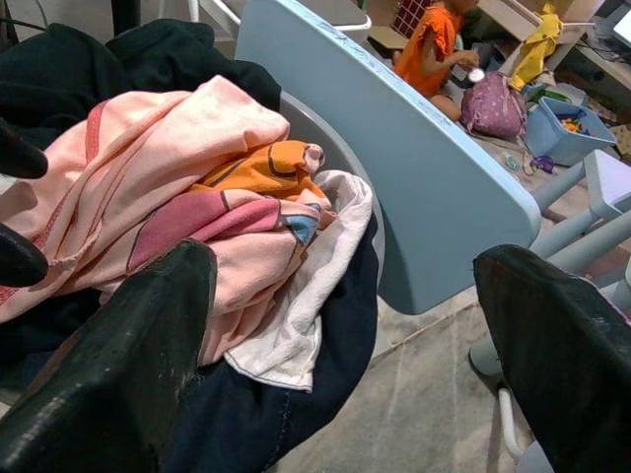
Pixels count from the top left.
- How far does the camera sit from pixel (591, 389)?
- About 0.063 metres
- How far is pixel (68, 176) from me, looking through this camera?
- About 0.228 metres
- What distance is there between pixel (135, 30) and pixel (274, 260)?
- About 0.270 metres
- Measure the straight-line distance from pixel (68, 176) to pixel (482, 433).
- About 0.943 metres
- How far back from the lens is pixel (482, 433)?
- About 0.861 metres
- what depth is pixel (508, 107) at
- About 1.500 metres
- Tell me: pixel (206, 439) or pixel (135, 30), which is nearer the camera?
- Pixel (206, 439)
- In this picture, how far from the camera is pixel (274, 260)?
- About 0.221 metres
